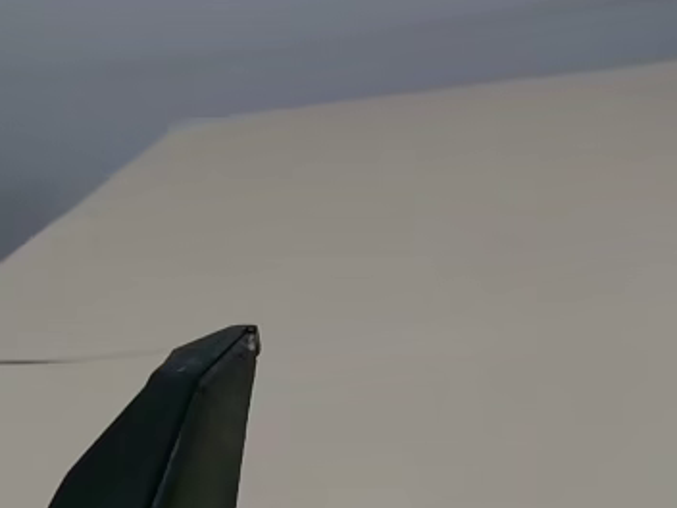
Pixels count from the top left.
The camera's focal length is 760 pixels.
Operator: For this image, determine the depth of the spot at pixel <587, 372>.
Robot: 34.9 cm
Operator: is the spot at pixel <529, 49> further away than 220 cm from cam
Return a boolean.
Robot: False
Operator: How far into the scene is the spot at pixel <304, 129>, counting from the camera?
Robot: 92.5 cm
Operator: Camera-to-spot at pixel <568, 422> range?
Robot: 31.8 cm
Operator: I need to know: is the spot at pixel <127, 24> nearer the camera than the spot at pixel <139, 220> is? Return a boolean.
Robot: False
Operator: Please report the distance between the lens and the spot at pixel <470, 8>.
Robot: 113.9 cm
